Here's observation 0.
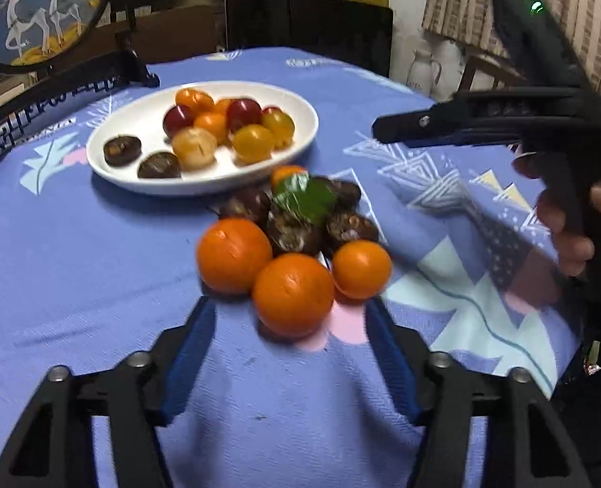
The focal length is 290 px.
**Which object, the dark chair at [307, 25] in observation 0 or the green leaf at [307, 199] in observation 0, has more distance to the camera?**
the dark chair

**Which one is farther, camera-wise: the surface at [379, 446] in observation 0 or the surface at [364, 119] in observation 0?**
the surface at [364, 119] in observation 0

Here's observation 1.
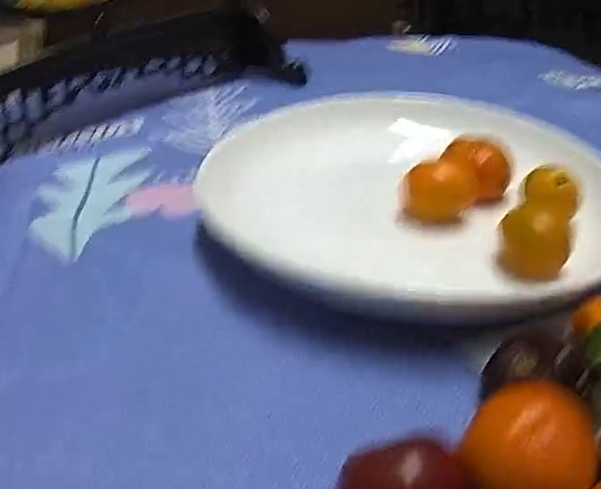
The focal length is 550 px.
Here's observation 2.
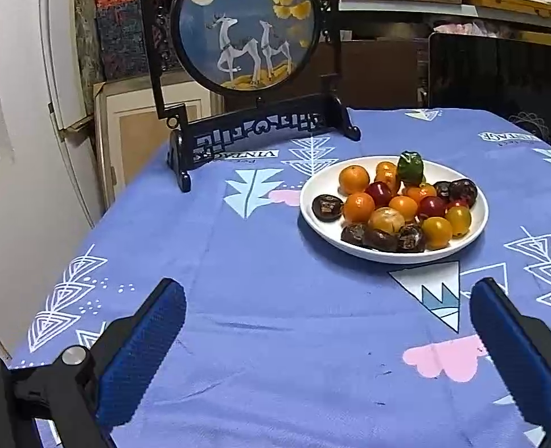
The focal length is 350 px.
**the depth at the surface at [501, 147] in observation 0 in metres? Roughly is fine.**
0.38m

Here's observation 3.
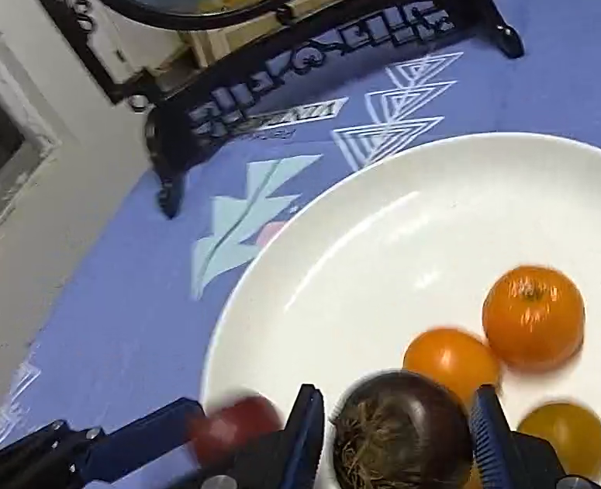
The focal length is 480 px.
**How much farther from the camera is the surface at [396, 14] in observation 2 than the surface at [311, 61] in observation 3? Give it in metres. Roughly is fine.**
0.79m

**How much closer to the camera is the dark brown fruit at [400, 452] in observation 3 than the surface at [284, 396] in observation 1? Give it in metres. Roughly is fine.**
0.12m

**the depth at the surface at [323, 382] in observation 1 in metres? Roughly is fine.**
0.22m

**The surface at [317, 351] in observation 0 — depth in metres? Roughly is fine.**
0.16m

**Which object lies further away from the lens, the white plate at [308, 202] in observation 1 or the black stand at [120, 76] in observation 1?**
the black stand

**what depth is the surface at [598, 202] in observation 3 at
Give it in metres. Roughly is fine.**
0.21m

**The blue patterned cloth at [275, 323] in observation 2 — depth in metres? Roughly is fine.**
0.34m

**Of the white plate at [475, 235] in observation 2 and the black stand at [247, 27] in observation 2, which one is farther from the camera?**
the black stand

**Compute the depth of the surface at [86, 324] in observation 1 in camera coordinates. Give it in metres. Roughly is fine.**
0.26m

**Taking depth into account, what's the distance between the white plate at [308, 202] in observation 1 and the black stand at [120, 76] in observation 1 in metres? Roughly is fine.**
0.31m

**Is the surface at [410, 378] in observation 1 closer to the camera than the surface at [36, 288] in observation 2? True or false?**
true

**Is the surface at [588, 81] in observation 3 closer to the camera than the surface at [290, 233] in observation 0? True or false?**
false

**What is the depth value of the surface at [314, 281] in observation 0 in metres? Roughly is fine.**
0.15m

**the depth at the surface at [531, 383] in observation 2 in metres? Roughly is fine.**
0.06m

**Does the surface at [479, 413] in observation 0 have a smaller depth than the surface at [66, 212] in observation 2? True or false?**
true

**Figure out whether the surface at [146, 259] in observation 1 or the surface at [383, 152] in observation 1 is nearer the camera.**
the surface at [146, 259] in observation 1

